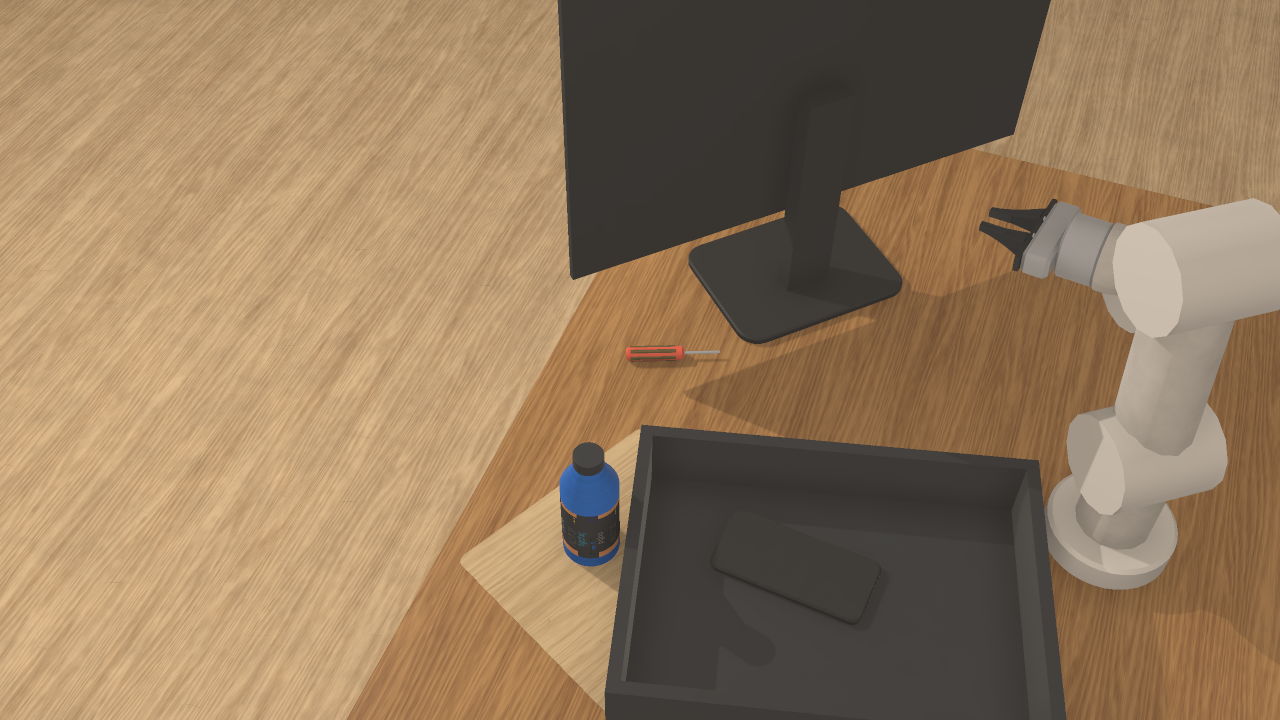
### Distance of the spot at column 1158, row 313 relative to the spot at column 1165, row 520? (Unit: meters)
About 0.33 m apart.

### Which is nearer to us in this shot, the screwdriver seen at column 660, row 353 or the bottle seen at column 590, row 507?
Pretty sure it's the bottle.

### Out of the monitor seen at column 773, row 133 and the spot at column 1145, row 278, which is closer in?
The nearer one is the spot at column 1145, row 278.

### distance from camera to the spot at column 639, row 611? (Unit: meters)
The depth is 1.31 m.

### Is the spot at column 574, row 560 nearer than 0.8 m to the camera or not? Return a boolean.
False

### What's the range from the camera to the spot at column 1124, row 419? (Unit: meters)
About 1.22 m.

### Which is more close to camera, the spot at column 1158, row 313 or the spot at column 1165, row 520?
The spot at column 1158, row 313 is nearer.

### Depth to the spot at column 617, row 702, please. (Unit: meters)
Maybe 1.19 m.

